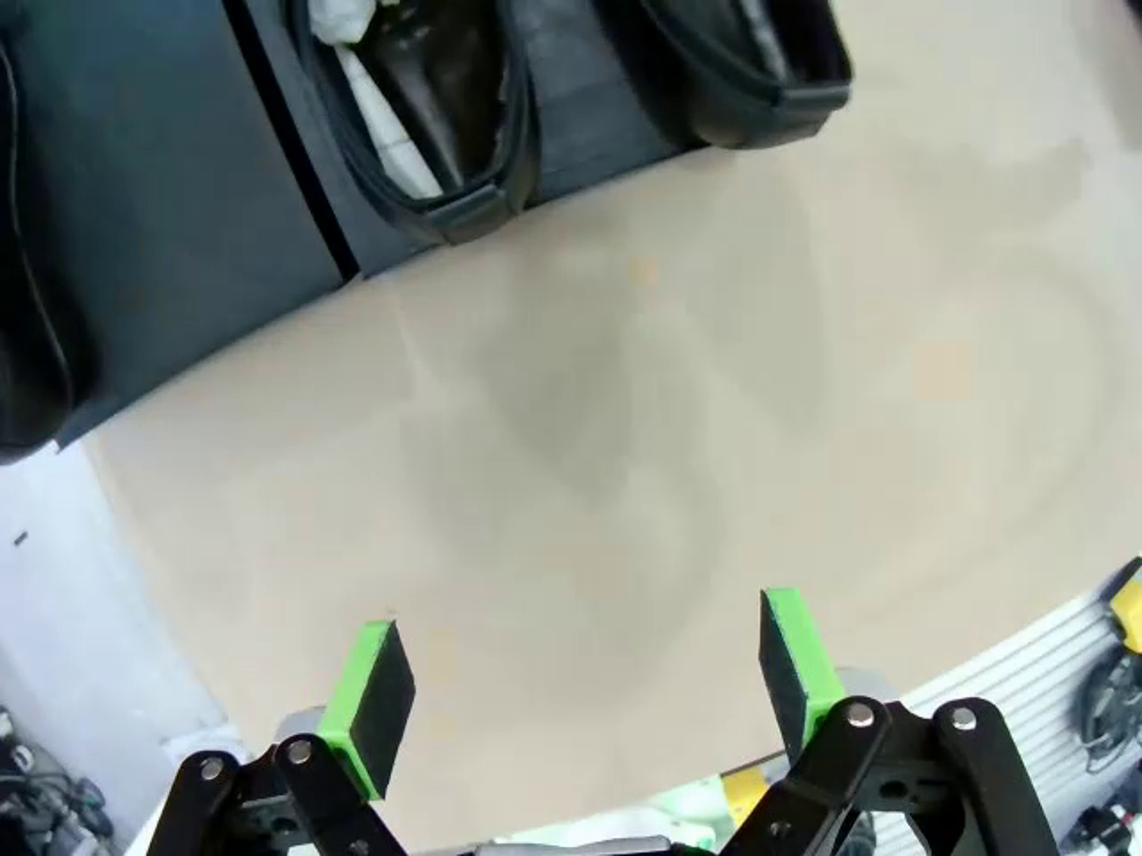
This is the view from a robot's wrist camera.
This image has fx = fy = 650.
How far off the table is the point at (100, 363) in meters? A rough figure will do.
~0.07 metres
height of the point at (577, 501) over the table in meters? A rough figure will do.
~0.00 metres
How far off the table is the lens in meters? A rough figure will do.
~0.35 metres
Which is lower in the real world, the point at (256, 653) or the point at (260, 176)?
the point at (256, 653)
